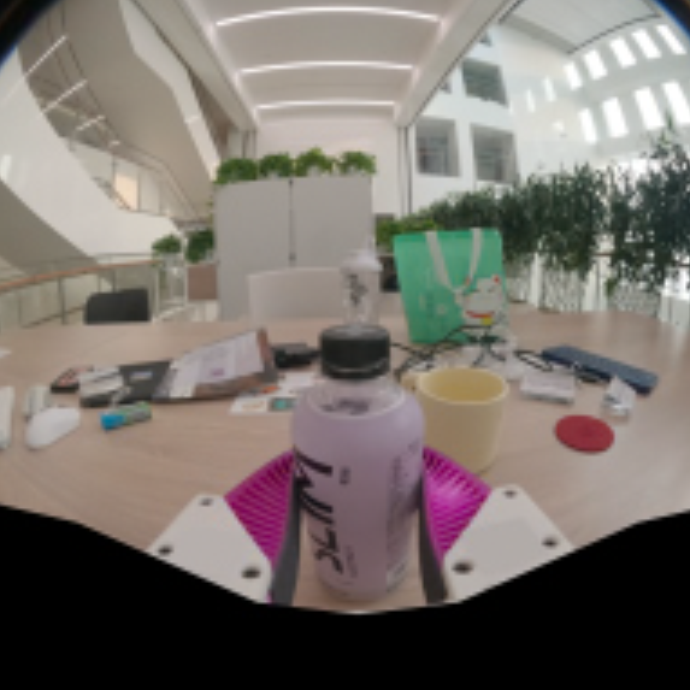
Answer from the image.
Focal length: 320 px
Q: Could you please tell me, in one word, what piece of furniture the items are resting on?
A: Table
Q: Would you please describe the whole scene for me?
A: A gripper with magenta ribbed fingers is positioned around a light purple bottle with a black lid on a wooden surface. Around it are a yellow mug, a green bag with white handles, a red disc, cables, papers and other small items. Behind them is a bright, modern interior with white walls, leafy plants and strip lights on the ceiling.
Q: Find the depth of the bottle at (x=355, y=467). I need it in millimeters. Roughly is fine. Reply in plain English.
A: The bottle at (x=355, y=467) appears at a camera distance of 103 millimetres.
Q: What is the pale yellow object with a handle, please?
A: A mug
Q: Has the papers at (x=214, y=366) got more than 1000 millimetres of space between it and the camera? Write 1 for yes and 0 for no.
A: 0
